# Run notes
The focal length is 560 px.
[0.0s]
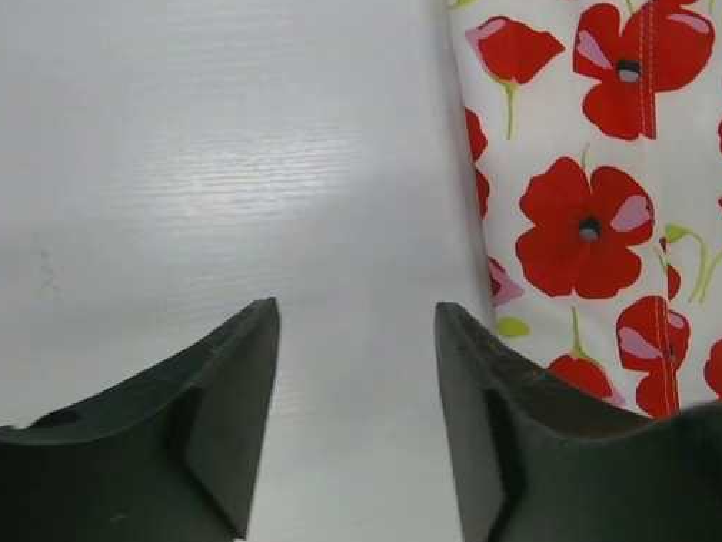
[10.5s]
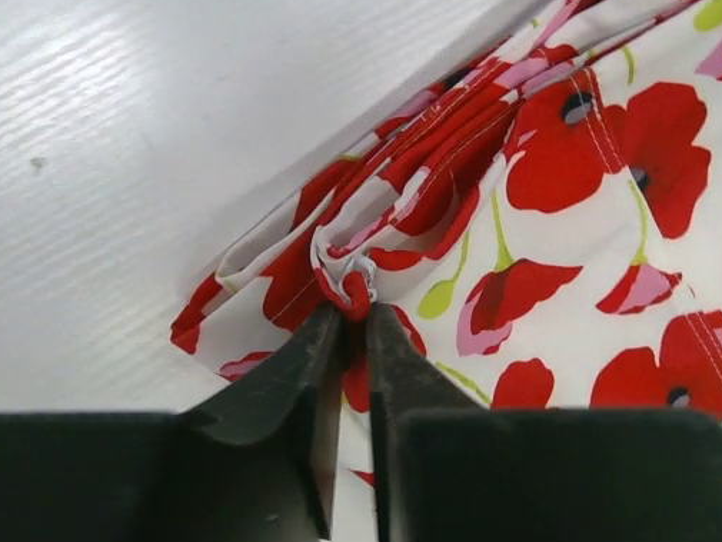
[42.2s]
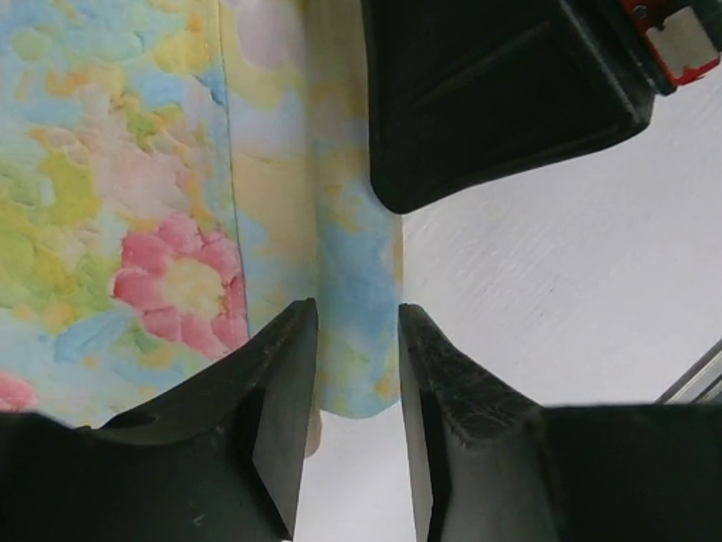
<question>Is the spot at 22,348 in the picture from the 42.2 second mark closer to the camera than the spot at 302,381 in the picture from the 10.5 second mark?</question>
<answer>no</answer>
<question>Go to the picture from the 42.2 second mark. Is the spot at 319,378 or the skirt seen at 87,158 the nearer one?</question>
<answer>the skirt seen at 87,158</answer>
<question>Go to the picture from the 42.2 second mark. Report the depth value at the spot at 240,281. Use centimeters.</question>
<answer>approx. 17.0cm</answer>
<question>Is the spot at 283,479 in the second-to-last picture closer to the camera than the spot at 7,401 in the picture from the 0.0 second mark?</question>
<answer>yes</answer>
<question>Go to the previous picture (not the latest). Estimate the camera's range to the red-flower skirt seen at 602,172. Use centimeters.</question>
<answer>approx. 16.9cm</answer>
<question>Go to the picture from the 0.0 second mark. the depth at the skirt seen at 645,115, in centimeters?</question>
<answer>approx. 22.2cm</answer>
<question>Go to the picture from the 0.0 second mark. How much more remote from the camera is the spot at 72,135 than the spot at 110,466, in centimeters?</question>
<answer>approx. 17.1cm</answer>
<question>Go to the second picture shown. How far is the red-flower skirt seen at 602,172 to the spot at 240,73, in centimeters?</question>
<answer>approx. 11.1cm</answer>
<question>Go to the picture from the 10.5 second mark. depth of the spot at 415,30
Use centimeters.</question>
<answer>approx. 16.0cm</answer>
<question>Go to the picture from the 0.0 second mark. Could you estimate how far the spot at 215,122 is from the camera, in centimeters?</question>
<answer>approx. 23.1cm</answer>
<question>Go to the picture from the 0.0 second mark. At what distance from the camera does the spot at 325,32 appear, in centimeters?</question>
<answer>approx. 22.7cm</answer>
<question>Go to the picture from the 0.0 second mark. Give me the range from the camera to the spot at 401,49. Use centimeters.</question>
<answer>approx. 22.9cm</answer>
